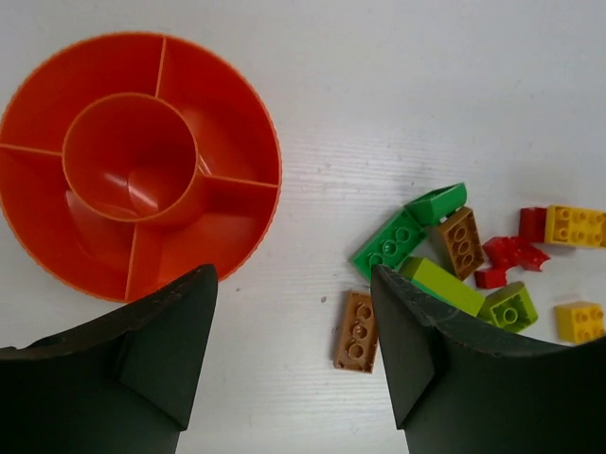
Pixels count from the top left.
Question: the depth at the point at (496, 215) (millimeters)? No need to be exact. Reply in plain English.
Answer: Around 336 mm.

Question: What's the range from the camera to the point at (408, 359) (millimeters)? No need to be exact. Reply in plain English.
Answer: 96 mm.

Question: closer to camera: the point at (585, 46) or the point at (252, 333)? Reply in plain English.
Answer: That's the point at (252, 333).

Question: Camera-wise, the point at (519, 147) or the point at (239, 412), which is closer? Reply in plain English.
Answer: Should be the point at (239, 412).

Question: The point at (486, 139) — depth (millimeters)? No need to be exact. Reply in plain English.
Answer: I'd estimate 336 mm.

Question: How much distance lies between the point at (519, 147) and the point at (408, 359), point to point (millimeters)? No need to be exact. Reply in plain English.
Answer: They're about 320 mm apart.

